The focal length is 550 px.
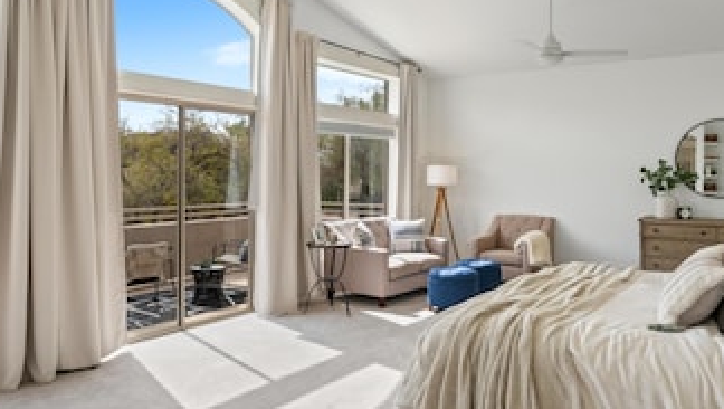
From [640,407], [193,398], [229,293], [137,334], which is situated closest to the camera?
[640,407]

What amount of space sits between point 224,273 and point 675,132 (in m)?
5.02

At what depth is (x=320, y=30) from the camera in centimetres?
585

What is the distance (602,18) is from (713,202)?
234 centimetres

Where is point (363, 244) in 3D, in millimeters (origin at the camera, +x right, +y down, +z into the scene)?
(36, 407, 5801)

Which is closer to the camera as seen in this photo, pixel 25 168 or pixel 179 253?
pixel 25 168

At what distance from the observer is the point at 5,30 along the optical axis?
3.48m

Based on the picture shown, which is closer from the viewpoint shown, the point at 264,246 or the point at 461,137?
the point at 264,246

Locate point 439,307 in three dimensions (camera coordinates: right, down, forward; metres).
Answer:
(0.75, 0.96, 5.21)

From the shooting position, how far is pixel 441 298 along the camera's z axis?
510 centimetres

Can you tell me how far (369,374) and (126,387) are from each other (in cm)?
152

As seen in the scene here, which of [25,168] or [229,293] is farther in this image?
[229,293]

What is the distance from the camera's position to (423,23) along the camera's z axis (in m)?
5.96

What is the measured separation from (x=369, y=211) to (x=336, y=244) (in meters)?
1.67

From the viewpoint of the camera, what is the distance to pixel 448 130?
7556 mm

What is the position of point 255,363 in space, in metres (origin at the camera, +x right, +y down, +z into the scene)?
(-0.72, 1.10, 3.98)

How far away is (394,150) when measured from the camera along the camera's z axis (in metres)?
7.23

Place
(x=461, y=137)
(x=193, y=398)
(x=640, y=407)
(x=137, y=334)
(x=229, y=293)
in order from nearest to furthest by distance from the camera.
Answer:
(x=640, y=407) < (x=193, y=398) < (x=137, y=334) < (x=229, y=293) < (x=461, y=137)

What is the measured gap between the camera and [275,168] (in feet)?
17.2

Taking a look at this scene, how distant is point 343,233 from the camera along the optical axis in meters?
5.74

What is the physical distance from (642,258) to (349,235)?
3.17 m

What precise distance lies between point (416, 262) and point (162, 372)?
2785 millimetres

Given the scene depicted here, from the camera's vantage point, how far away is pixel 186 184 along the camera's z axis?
4.91 m
